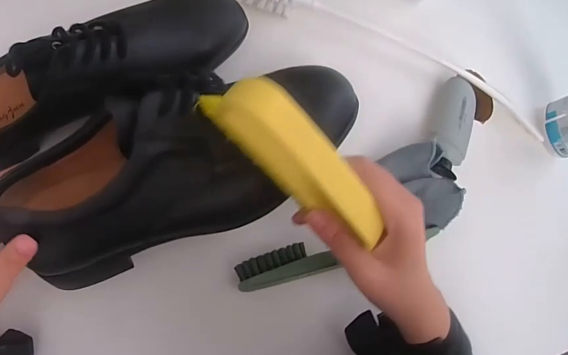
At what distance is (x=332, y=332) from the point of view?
320 millimetres

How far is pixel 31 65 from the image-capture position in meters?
0.216

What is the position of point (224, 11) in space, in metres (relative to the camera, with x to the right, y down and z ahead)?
(-0.043, -0.145, 0.329)

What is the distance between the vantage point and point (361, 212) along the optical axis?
239 mm

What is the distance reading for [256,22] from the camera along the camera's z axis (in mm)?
358

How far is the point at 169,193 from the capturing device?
25.9cm

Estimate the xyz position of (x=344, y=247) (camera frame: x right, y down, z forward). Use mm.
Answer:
(40, 44, 256)

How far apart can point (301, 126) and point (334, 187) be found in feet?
0.129

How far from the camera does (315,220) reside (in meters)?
0.259

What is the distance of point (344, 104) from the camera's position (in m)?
0.323

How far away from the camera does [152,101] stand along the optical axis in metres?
0.236

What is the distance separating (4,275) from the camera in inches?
8.33

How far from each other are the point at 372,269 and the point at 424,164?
163mm

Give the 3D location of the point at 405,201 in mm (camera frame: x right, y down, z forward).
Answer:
(81, 13, 255)

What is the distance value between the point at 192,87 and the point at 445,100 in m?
0.286
